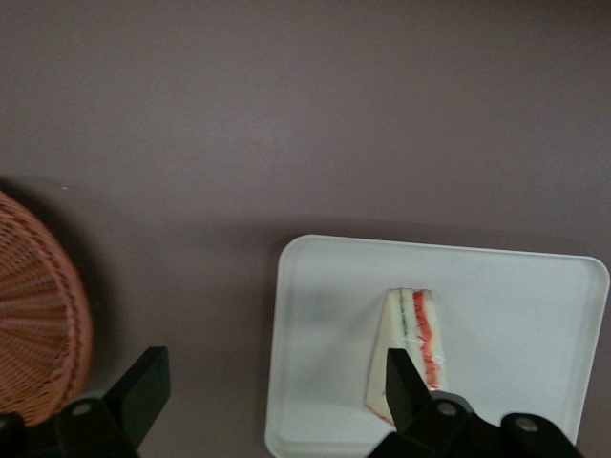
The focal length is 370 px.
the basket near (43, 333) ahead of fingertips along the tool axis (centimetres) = 19.7
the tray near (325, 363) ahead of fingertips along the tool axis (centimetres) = 23.2
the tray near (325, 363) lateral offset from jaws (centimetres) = right: 3.2
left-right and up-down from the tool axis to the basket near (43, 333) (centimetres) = left: 25.3, then down: 8.1
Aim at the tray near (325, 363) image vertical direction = down
